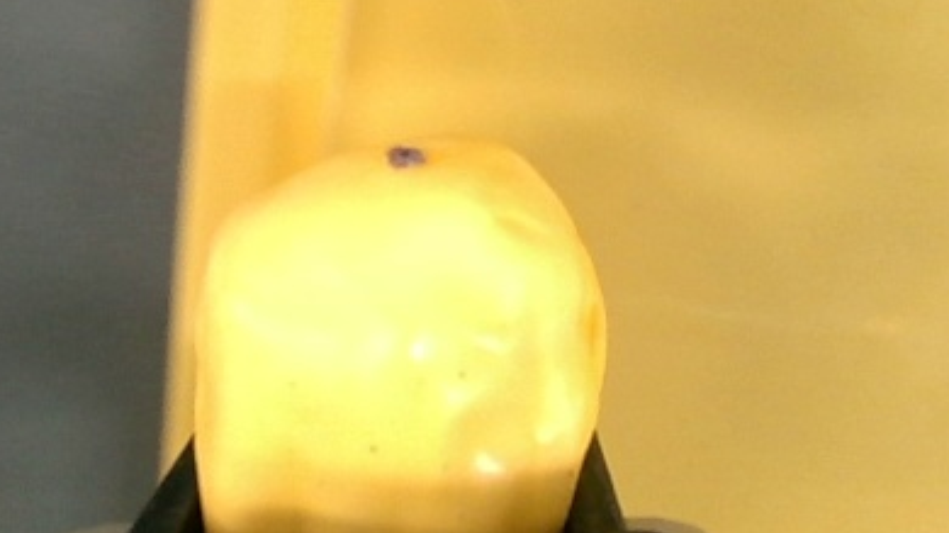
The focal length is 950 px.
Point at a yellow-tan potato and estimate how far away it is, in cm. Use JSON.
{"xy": [400, 407], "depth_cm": 11.5}
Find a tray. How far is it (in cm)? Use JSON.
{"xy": [840, 101], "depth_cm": 20.1}
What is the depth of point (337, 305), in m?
0.115
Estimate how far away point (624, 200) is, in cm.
20.8
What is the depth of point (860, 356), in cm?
22.8
